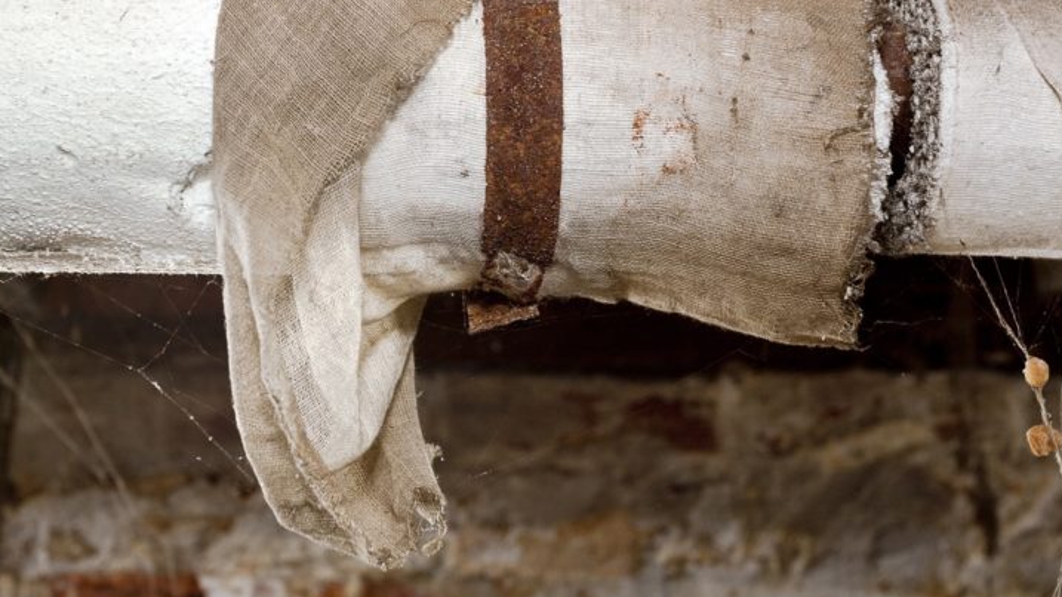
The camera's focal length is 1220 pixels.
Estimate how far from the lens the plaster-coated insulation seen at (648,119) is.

39.9 centimeters.

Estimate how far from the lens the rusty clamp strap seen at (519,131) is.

39.6 centimeters.

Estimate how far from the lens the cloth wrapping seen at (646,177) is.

40.1 centimeters.

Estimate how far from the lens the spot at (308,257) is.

39.7 centimeters.

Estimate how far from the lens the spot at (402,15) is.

39.7 centimeters.

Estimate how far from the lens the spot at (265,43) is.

39.5 centimeters.

